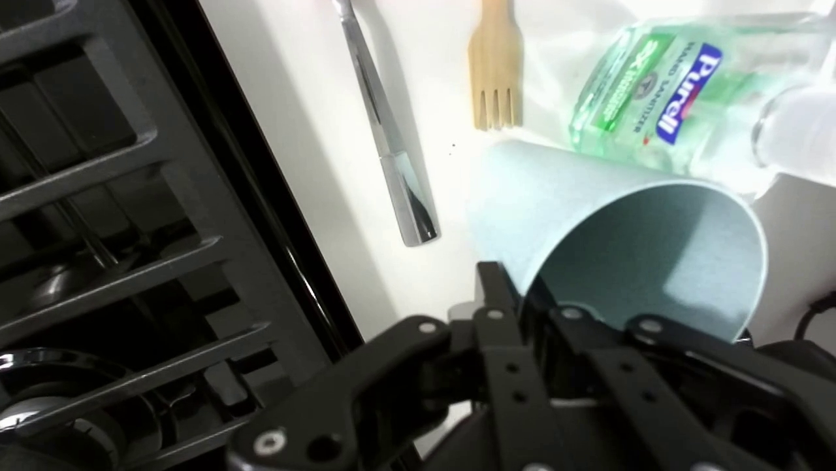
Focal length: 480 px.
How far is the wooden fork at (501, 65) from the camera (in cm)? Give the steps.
Actual size ~ 2.7 cm
Edge pixels: (469, 65), (520, 65)
Apparent size = 520 - 469 = 51 px
Distance from the camera = focal length * actual size / apparent size = 480 * 2.7 / 51 = 25.4 cm
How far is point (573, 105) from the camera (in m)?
0.261
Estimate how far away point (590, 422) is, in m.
0.091
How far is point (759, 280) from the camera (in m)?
0.160
